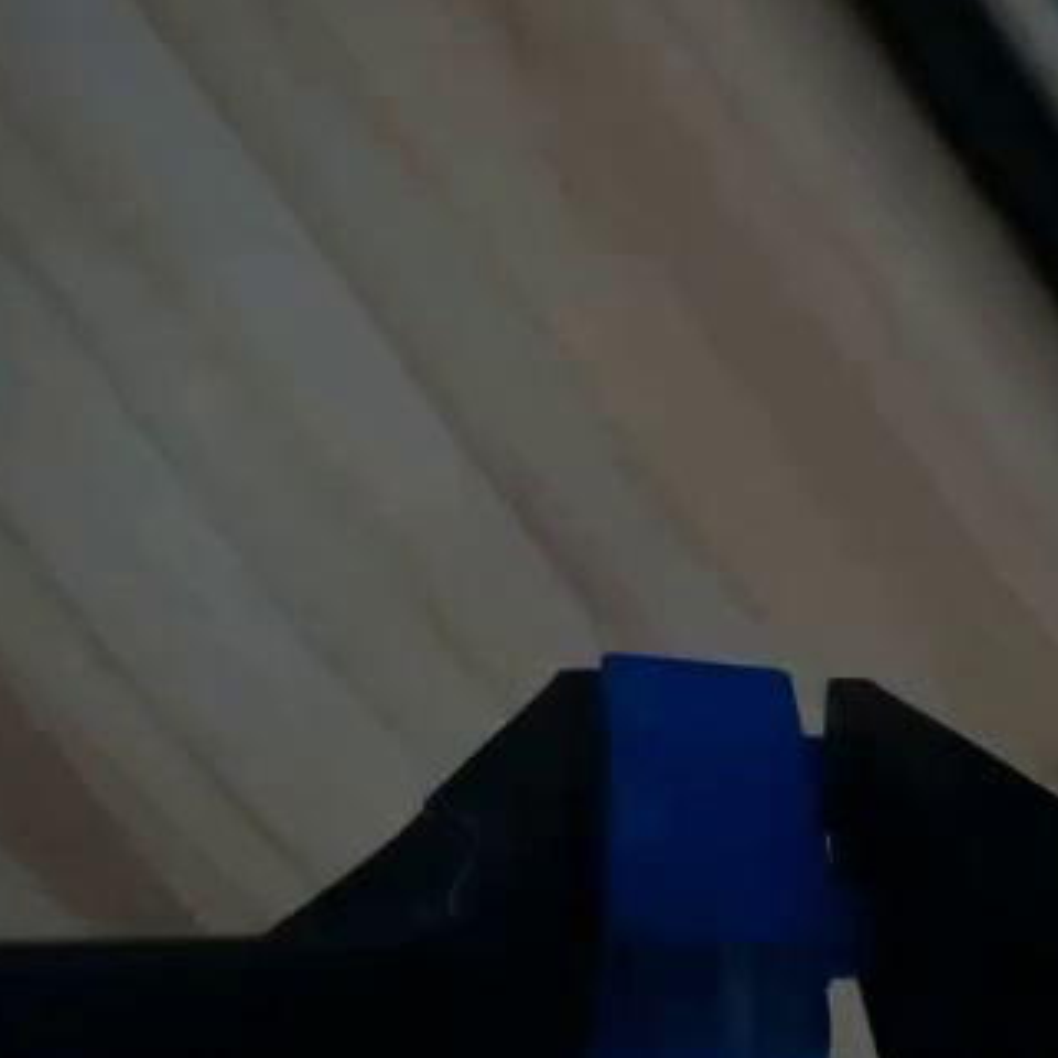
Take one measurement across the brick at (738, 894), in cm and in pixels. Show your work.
Actual size ≈ 2.0 cm
Edges: (603, 890), (848, 898)
Size in the image = √((848 − 603)² + (898 − 890)²) = 245 px
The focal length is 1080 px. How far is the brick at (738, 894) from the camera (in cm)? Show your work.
Depth = focal length × actual size ÷ size in the image = 1080 × 2.0 ÷ 245 = 8.8 cm
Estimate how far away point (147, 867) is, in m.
0.246
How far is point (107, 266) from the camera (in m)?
0.237
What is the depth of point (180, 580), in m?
0.242
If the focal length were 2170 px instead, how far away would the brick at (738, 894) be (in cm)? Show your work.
Depth = focal length × actual size ÷ size in the image = 2170 × 2.0 ÷ 245 = 17.7 cm
